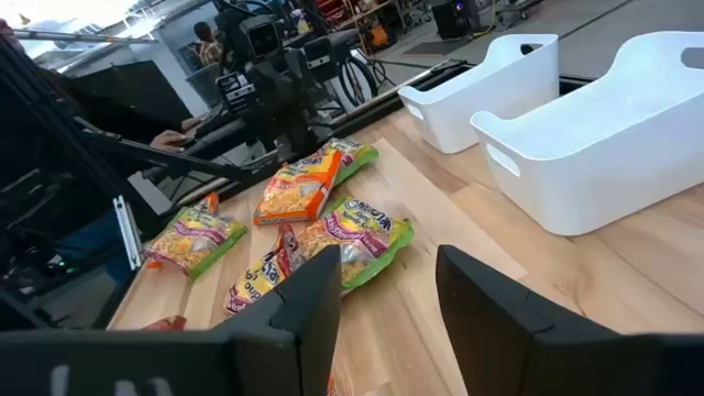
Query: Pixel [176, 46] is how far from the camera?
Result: ~381.6cm
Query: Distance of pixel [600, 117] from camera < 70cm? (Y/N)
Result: Y
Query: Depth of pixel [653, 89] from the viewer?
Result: ~35.6cm
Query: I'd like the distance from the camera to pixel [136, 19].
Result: ~367.1cm
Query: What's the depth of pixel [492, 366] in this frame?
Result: ~6.9cm
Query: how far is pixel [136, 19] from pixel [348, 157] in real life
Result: ~426.2cm
